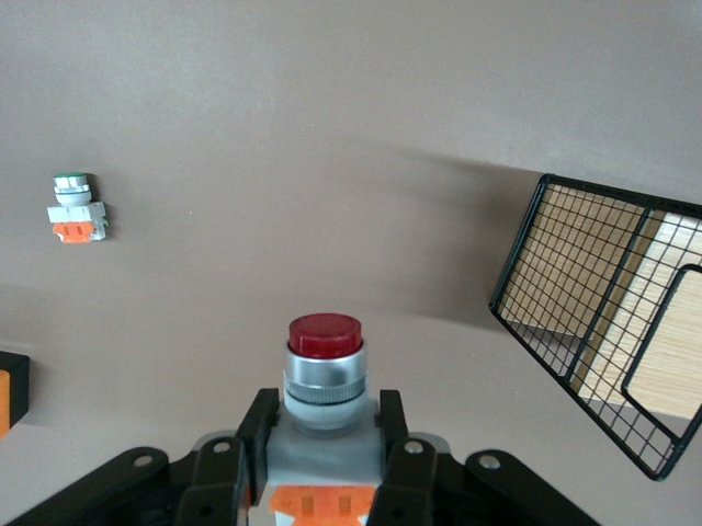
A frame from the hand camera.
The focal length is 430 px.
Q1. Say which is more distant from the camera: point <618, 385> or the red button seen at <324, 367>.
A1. Point <618, 385>.

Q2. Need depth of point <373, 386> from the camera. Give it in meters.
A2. 0.501 m.

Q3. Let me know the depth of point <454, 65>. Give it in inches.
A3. 15.6 in.

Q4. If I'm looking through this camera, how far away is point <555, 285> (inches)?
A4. 15.7 in.

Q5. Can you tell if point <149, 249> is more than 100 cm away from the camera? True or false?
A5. False.

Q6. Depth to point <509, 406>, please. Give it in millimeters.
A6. 525 mm.

